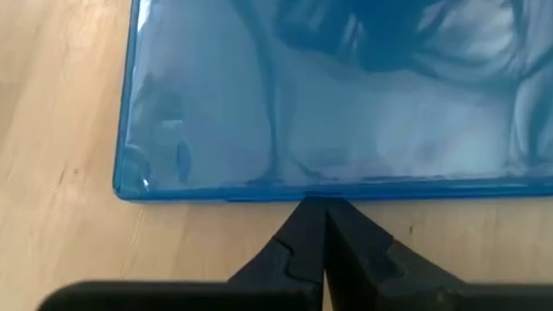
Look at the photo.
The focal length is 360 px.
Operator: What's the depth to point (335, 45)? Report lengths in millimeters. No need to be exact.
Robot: 117
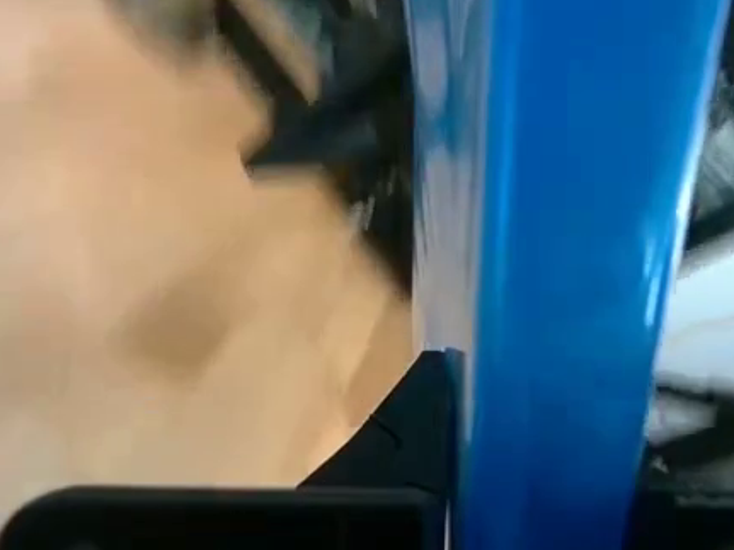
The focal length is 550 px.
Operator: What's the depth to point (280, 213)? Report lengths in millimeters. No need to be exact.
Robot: 451
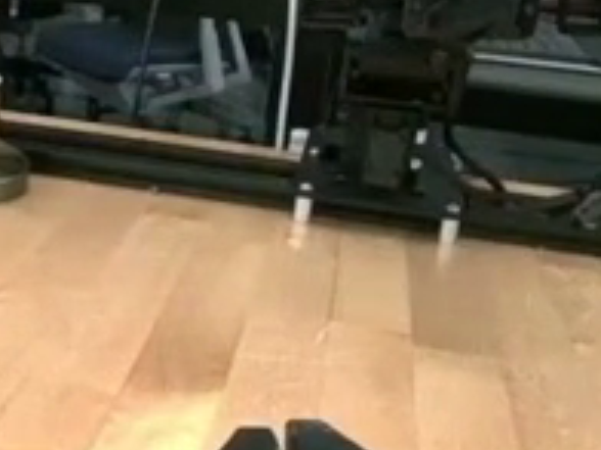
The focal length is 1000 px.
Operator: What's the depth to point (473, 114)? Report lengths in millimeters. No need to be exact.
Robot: 1098
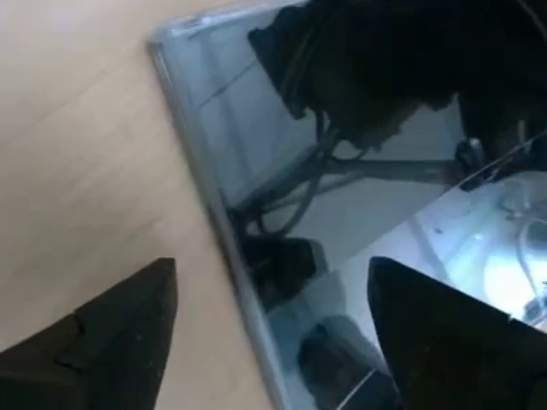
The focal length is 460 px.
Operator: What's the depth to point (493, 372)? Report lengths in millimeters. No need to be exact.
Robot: 67
